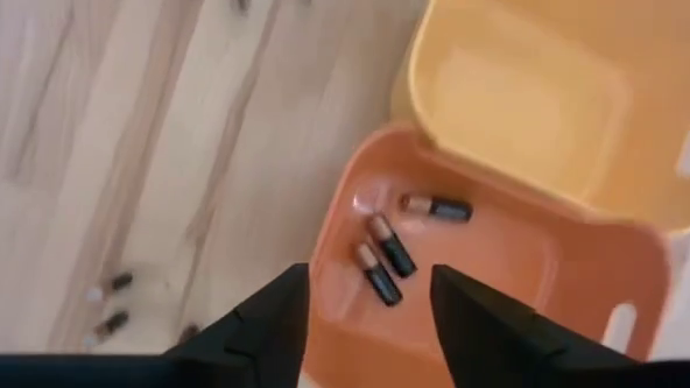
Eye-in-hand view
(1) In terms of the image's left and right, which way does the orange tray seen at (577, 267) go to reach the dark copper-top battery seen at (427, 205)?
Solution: left
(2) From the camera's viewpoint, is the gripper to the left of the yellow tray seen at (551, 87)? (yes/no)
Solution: Yes
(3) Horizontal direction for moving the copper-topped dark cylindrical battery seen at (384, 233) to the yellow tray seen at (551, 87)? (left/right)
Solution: right
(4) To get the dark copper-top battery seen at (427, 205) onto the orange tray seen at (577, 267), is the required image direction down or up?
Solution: down
